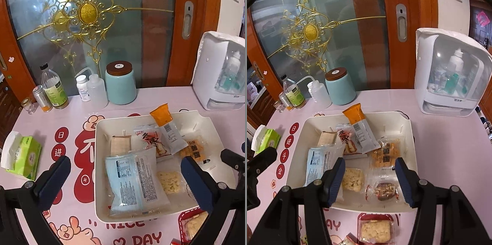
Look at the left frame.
Of the green tissue pack @ (x=23, y=158) and the teal jar @ (x=121, y=84), which is a longer way from the camera?
teal jar
The teal jar @ (x=121, y=84) width? Answer in centimetres. Leave out the unit.
10.0
So how far is the white cabinet @ (x=230, y=71) from the green tissue pack @ (x=23, y=158)? Answer in centimetres. Leave out the unit.
71.6
